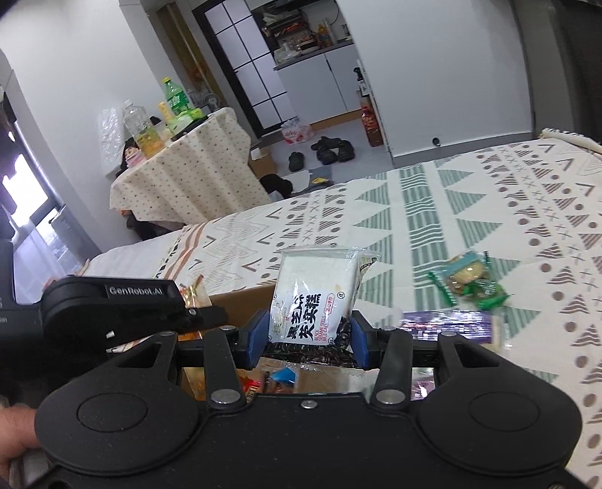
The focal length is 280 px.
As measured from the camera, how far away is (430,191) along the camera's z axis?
0.48 meters

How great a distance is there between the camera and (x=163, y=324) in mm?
148

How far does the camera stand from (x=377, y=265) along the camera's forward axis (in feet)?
1.31

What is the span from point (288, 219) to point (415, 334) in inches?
16.32

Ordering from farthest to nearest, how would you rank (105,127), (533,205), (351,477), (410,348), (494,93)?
(105,127), (494,93), (533,205), (410,348), (351,477)

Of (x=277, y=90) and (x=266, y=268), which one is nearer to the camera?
(x=266, y=268)

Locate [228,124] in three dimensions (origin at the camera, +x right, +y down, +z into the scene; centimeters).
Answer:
(-29.1, -44.7, 92.9)

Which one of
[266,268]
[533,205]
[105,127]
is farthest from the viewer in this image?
[105,127]

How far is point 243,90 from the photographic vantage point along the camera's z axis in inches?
112.81

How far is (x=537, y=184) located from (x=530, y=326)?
284 mm

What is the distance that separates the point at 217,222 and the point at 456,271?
2.007ft

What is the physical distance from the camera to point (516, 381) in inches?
1.99

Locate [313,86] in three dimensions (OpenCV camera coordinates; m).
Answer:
(0.049, -1.494, 2.308)

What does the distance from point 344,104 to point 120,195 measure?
2.18m

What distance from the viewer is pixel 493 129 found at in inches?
47.79

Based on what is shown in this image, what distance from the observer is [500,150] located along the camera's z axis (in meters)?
0.47

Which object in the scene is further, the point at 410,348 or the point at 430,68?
the point at 430,68

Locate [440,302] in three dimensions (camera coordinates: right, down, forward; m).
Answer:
(0.159, 0.068, 0.308)

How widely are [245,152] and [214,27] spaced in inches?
104.54

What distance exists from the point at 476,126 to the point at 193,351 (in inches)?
65.00

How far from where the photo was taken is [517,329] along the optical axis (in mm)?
232

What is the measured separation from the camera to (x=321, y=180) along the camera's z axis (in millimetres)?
1702
